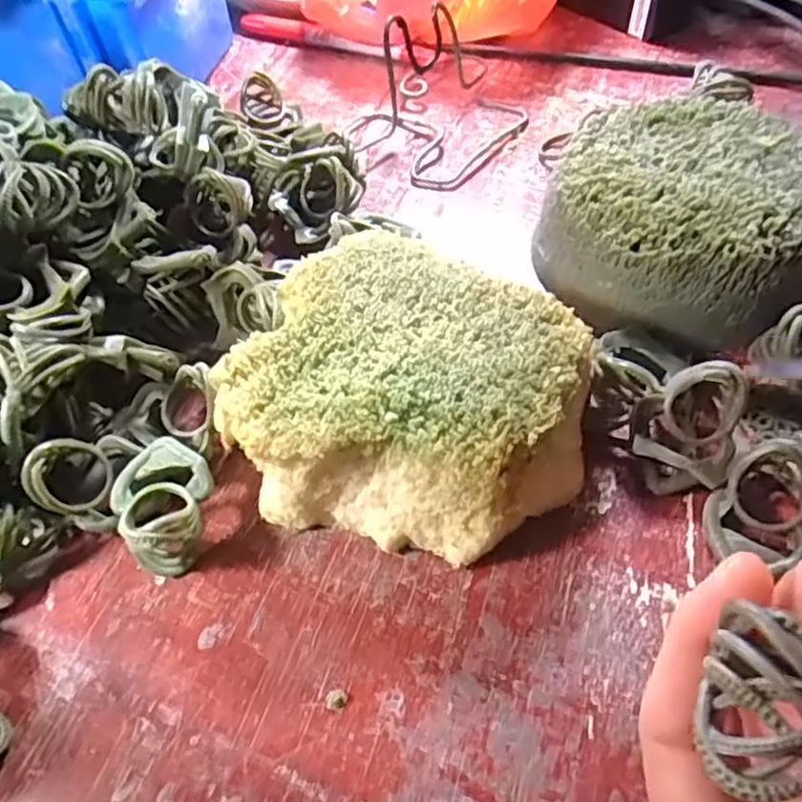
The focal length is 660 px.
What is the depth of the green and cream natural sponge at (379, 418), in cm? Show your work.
Edge pixels: (209, 381), (591, 381)
Real span ≈ 12.9 cm
Apparent span = 591 - 209 = 382 px
Distance = focal length · real span / apparent span = 660 · 12.9 / 382 = 22.3 cm
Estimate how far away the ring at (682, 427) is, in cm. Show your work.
Edge pixels: (709, 361), (709, 489)
Real span ≈ 4.1 cm
Apparent span = 489 - 361 = 128 px
Distance = focal length · real span / apparent span = 660 · 4.1 / 128 = 21.1 cm
